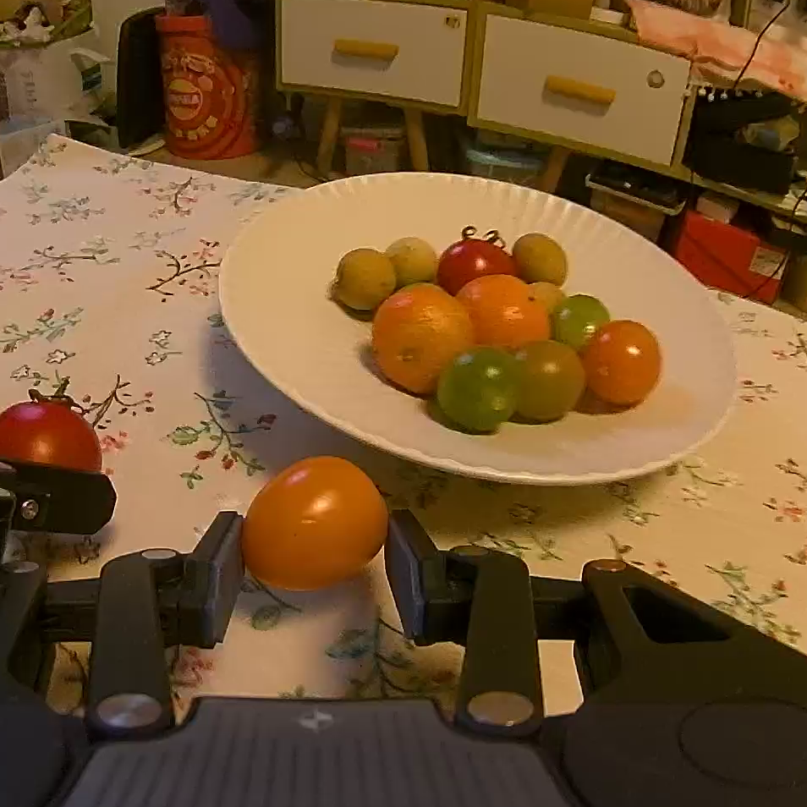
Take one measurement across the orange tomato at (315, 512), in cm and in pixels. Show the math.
Real size ≈ 3.0 cm
Edge pixels: (315, 457), (315, 590)
Size in pixels = 590 - 457 = 133 px
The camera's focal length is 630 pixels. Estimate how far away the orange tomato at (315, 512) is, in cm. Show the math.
Depth = focal length × real size / size in pixels = 630 × 3.0 / 133 = 14.2 cm
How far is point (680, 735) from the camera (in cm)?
4.7
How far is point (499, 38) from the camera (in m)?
0.91
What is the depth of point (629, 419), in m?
0.20
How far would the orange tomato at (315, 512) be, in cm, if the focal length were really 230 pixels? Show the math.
Depth = focal length × real size / size in pixels = 230 × 3.0 / 133 = 5.2 cm
